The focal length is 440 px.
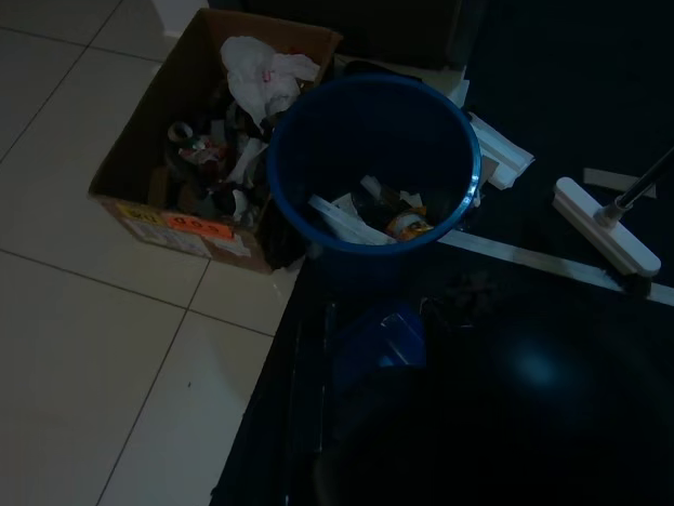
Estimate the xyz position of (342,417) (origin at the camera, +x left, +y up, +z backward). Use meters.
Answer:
(-0.001, -0.031, -0.083)

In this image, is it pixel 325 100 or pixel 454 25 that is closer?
pixel 325 100

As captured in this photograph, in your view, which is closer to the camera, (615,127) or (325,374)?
(325,374)

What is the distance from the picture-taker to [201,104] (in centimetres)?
76.8

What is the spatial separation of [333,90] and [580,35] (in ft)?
1.99

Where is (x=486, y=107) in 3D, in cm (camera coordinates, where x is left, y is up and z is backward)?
(-26.5, 25.8, -77.8)

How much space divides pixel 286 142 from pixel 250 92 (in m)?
0.25

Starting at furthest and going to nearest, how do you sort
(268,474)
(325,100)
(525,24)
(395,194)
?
(525,24) > (395,194) > (325,100) > (268,474)

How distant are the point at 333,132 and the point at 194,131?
25.7 centimetres

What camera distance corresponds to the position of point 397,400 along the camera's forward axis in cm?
8.3

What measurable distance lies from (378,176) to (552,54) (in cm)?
44.9

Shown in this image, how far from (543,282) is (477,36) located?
1.398ft

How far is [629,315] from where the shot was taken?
0.63 metres

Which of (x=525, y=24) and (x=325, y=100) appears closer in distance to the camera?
(x=325, y=100)

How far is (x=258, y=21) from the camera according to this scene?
2.311 feet

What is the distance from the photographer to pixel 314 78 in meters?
0.72

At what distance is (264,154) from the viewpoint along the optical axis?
681 millimetres

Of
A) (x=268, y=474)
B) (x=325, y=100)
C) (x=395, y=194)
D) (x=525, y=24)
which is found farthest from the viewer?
(x=525, y=24)

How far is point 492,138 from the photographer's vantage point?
2.420ft

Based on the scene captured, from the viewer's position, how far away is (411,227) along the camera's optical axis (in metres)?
0.58

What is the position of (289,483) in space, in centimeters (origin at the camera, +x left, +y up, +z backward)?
(0.7, -3.6, -6.8)

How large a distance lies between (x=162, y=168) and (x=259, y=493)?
685 millimetres

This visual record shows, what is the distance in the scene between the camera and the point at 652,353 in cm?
61.1
